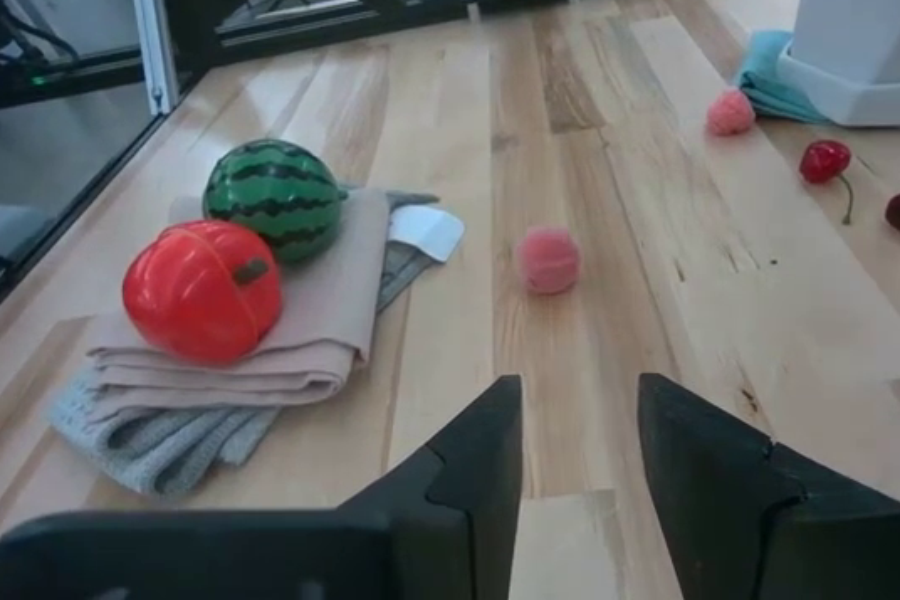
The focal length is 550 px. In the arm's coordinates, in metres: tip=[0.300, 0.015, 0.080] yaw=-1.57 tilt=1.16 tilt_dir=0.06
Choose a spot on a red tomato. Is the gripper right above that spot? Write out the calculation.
Red tomato: pixel (200, 279)
Spot straight below the gripper: (600, 573)
Offset right in the picture ≈ -0.144 m
Offset up in the picture ≈ 0.090 m
Picture right, in the arm's axes = (cos(yaw), sin(yaw)) = (cos(-1.57), sin(-1.57)) = (0.001, -1.000)
Picture up, in the arm's axes = (-sin(yaw), cos(yaw)) = (1.000, 0.001)
Move = offset right × picture right + offset up × picture up = -0.144 × (0.001, -1.000) + 0.090 × (1.000, 0.001) = (0.090, 0.144) m
Target = tip + move = (0.300, 0.015) + (0.090, 0.144) = (0.390, 0.159) m
Length of the move = √(0.090² + 0.144²) = 0.170 m
Lined up (within 0.02 m)? 0.170 ≥ 0.02, so no
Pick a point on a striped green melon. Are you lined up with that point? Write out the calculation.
Striped green melon: pixel (271, 194)
Spot straight below the gripper: (600, 573)
Offset right in the picture ≈ -0.133 m
Offset up in the picture ≈ 0.143 m
Picture right, in the arm's axes = (cos(yaw), sin(yaw)) = (cos(-1.57), sin(-1.57)) = (0.001, -1.000)
Picture up, in the arm's axes = (-sin(yaw), cos(yaw)) = (1.000, 0.001)
Move = offset right × picture right + offset up × picture up = -0.133 × (0.001, -1.000) + 0.143 × (1.000, 0.001) = (0.143, 0.133) m
Target = tip + move = (0.300, 0.015) + (0.143, 0.133) = (0.443, 0.148) m
Length of the move = √(0.143² + 0.133²) = 0.195 m
Lined up (within 0.02 m)? 0.195 ≥ 0.02, so no
